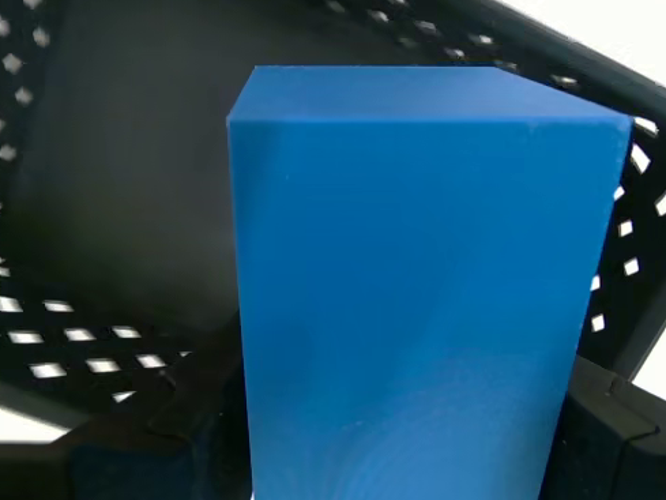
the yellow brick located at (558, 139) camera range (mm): No yellow brick in this image.
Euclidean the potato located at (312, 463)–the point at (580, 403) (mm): Not in frame.
